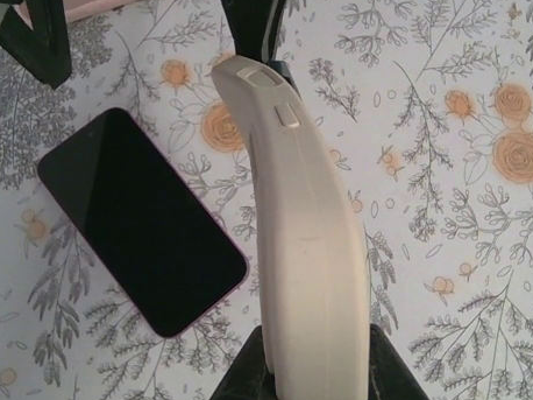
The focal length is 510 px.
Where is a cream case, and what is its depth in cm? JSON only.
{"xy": [307, 241], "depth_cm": 7.0}
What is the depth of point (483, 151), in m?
0.350
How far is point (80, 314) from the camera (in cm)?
31.1
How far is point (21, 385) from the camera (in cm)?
29.9
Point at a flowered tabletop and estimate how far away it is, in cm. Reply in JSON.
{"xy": [464, 278], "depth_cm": 32.7}
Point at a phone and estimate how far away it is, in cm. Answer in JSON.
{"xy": [142, 222], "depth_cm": 32.0}
